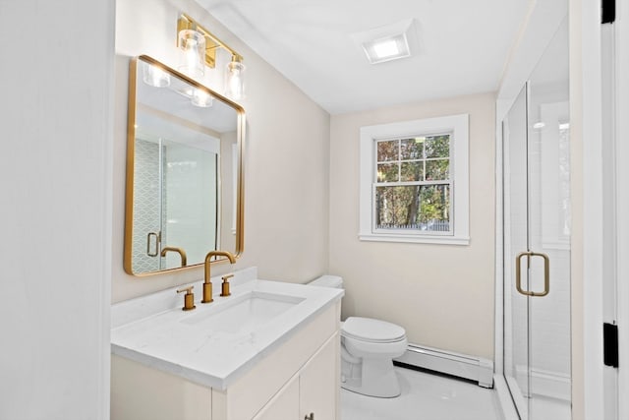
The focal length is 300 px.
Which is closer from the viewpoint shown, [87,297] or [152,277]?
[87,297]

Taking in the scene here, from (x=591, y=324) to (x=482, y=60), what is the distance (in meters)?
1.80

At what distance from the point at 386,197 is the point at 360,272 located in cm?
76

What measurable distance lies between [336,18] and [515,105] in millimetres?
1419

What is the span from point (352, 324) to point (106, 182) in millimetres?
2233

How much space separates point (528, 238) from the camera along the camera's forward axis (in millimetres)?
1764

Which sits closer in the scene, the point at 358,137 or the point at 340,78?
the point at 340,78

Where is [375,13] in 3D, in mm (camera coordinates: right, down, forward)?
(311, -994, 1526)

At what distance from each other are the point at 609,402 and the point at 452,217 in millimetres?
1982

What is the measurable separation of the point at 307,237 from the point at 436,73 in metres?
1.57

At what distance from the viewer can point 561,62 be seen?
4.36 feet

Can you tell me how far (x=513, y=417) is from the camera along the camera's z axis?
183 centimetres

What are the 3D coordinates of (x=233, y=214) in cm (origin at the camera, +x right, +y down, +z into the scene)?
(-45, 3, 167)

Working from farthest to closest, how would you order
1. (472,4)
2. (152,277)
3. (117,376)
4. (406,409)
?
(406,409), (472,4), (152,277), (117,376)

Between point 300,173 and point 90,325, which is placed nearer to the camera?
point 90,325

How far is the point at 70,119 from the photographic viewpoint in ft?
1.50

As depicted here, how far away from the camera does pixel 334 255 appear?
295cm

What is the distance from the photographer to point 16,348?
40 centimetres

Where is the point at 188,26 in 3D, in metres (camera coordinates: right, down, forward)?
(-0.56, -0.82, 1.35)

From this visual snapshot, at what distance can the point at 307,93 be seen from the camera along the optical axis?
2512 mm

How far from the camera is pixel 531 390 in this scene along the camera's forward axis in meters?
1.70

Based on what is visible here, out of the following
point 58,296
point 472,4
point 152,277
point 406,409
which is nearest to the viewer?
point 58,296

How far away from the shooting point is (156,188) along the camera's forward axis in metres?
1.26
